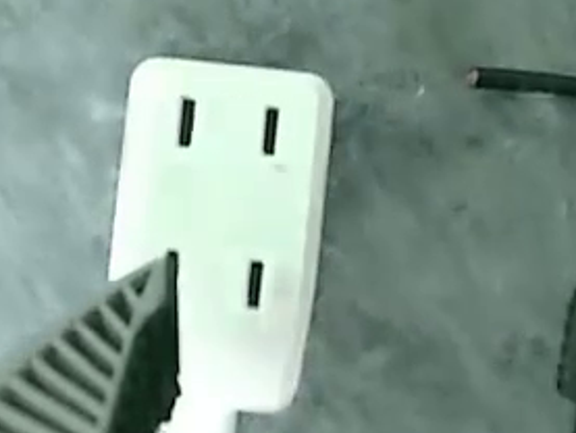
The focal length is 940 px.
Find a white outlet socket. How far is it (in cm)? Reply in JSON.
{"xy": [223, 196], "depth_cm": 13.5}
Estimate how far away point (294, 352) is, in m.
0.137
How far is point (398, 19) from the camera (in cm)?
15.4
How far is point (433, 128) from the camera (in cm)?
15.5
